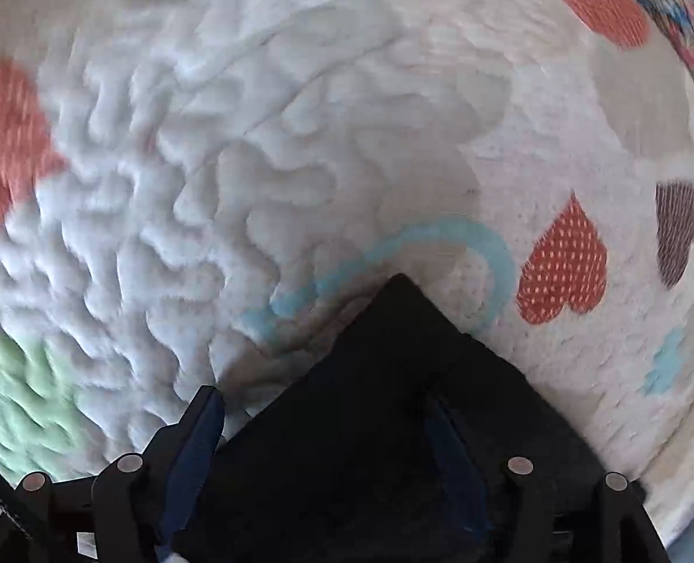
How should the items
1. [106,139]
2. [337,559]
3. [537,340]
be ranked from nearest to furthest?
[106,139] < [337,559] < [537,340]

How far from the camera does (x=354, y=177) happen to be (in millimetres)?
98

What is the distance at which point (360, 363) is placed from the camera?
0.340ft

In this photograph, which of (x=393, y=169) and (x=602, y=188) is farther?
(x=602, y=188)

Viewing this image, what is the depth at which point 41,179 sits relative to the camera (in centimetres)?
7.3

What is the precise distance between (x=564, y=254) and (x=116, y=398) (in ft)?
0.547

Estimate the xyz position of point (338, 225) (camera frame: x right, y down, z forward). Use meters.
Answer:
(-0.002, -0.016, 0.100)

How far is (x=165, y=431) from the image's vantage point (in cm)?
7.9

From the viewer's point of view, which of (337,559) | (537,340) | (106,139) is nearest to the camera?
(106,139)

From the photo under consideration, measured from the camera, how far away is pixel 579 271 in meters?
0.125

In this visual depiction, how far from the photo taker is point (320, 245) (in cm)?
10.0

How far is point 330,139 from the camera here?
95 mm

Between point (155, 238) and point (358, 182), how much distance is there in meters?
0.059

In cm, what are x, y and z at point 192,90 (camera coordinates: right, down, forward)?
(-4.1, -5.3, 8.2)

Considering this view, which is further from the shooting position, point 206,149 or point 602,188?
point 602,188

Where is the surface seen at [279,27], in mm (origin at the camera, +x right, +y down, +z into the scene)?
(-18, -74, 83)

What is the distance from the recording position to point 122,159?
0.081 m

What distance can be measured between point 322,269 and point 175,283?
0.137ft

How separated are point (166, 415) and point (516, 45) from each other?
177 mm

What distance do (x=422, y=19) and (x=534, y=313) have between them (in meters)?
0.111

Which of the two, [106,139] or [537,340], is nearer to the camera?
[106,139]

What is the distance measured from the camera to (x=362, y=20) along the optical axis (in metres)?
0.088

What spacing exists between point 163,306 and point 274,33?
8.5 centimetres
